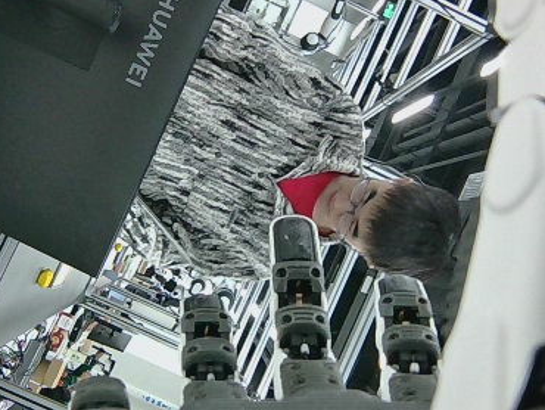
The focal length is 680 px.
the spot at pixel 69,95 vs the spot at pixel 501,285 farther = spot at pixel 69,95
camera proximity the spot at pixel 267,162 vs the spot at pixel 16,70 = spot at pixel 16,70
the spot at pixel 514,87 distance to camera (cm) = 11.6
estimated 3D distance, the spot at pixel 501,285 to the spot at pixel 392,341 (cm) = 12.0
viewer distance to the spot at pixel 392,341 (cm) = 21.6
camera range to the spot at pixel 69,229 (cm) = 74.9
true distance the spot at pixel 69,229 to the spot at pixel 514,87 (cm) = 68.7
